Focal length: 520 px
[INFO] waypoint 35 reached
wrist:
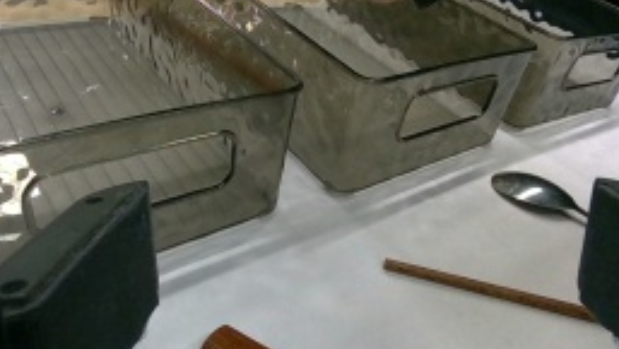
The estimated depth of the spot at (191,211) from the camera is 238 mm.
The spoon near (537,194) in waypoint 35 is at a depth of 328 mm.
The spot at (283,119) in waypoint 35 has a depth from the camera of 237 mm.
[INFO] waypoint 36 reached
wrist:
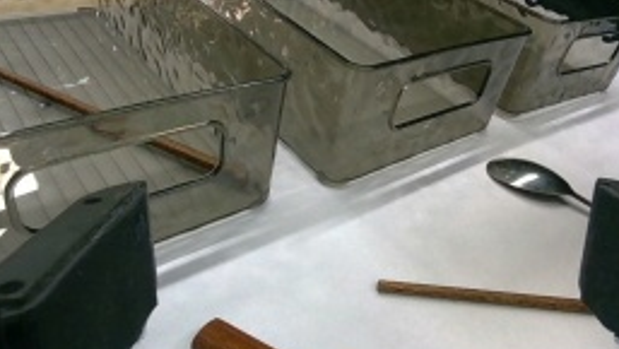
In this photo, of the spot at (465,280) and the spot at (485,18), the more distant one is the spot at (485,18).
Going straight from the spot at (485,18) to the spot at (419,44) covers 69 mm.
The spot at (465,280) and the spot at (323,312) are 76 mm apart.
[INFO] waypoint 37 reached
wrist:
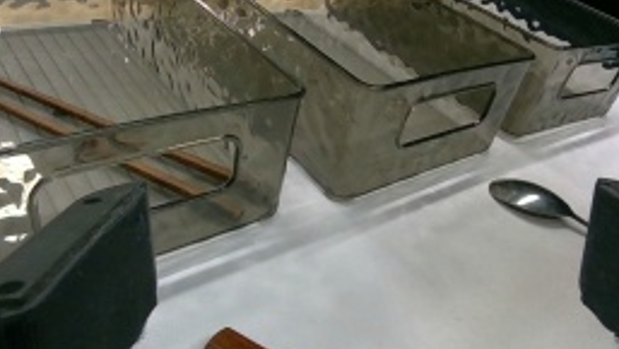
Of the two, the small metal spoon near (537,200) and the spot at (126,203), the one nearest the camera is the spot at (126,203).
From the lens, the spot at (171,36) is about 337 mm away.
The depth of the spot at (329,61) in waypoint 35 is 264 mm.
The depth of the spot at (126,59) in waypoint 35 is 379 mm.
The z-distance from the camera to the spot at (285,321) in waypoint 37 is 229 mm.
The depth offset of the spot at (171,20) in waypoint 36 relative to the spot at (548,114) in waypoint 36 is -91 mm.
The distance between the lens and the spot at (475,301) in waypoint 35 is 253 mm.
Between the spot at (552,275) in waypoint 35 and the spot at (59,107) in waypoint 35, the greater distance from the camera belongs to the spot at (59,107) in waypoint 35.
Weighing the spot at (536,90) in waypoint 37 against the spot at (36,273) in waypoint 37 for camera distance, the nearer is the spot at (36,273) in waypoint 37.
